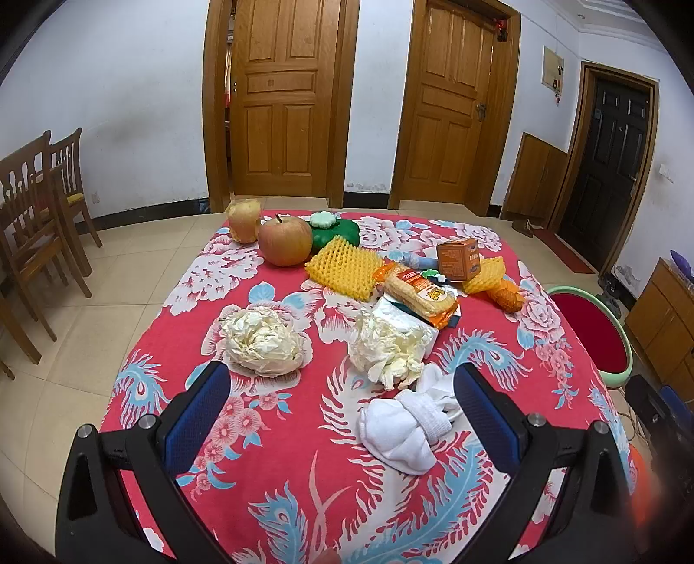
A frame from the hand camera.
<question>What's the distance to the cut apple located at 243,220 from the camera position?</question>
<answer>around 35.4 cm</answer>
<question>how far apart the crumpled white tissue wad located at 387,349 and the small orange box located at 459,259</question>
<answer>around 17.9 cm</answer>
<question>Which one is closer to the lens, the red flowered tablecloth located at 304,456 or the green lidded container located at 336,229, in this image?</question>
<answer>the red flowered tablecloth</answer>
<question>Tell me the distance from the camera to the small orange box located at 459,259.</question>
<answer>around 31.6 cm</answer>
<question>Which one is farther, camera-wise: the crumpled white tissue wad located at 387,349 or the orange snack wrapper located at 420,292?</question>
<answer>the orange snack wrapper</answer>
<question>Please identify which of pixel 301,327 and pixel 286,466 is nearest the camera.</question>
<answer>pixel 286,466</answer>
